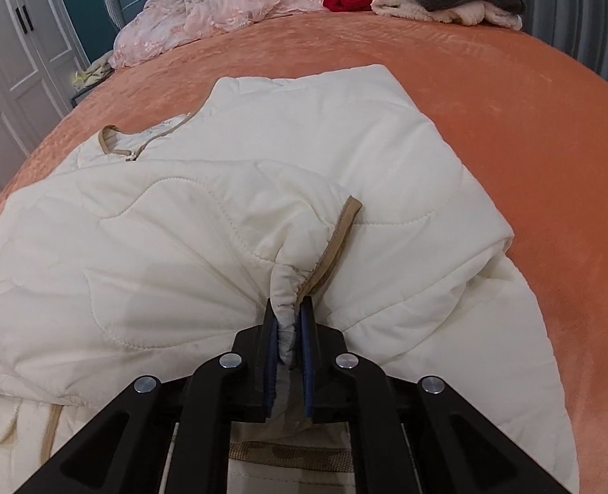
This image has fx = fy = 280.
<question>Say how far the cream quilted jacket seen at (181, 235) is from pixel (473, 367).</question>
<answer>Roughly 14.1 cm.</answer>
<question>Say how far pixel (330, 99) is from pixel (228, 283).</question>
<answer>Roughly 13.6 cm.</answer>
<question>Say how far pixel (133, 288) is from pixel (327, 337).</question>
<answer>Roughly 9.5 cm.</answer>
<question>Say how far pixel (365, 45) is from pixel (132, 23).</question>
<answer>Roughly 125.0 cm.</answer>
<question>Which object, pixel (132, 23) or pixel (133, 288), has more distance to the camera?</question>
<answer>Pixel (132, 23).</answer>
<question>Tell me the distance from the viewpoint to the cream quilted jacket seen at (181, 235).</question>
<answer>Roughly 12.8 cm.</answer>
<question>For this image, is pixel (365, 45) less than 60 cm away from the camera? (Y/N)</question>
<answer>Y.</answer>
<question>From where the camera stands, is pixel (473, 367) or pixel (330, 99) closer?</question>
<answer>Pixel (473, 367).</answer>
